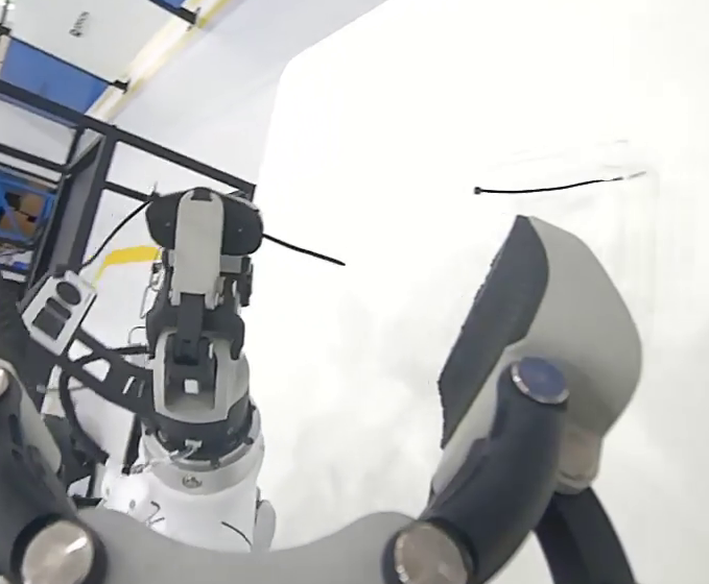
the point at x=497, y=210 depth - 0.40 metres
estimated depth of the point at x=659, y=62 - 0.34 metres
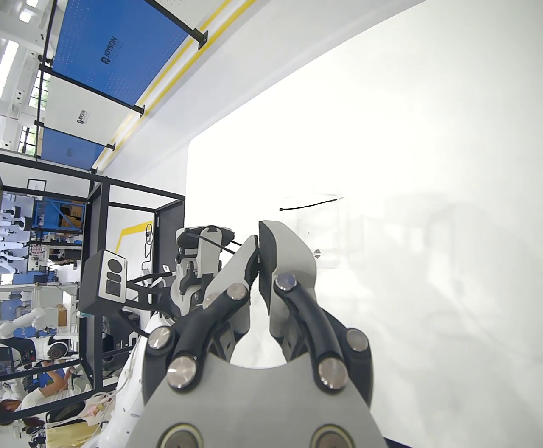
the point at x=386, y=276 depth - 0.27 metres
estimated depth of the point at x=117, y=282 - 0.23 metres
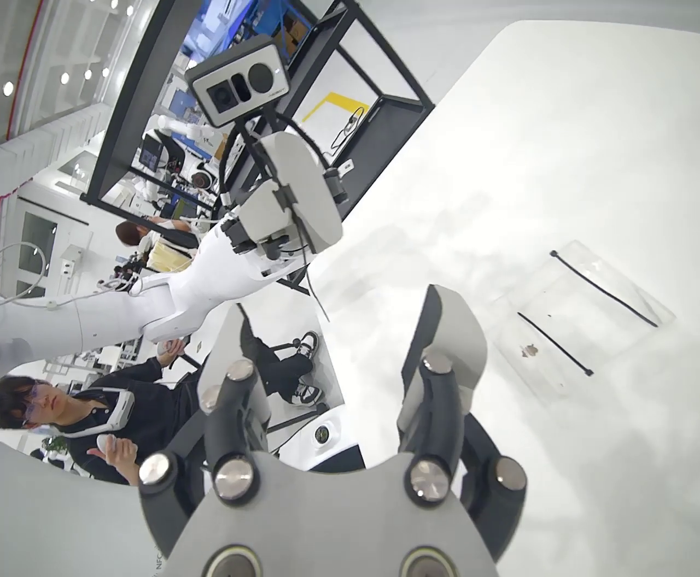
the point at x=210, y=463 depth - 0.06 metres
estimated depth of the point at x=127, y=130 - 0.70 metres
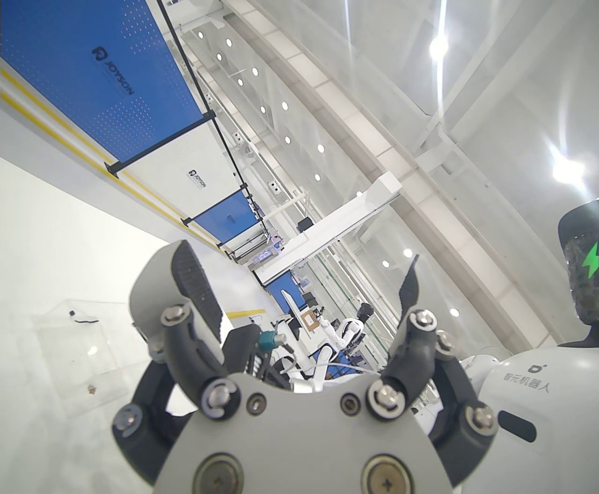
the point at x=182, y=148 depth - 2.41 metres
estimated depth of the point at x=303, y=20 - 4.55 metres
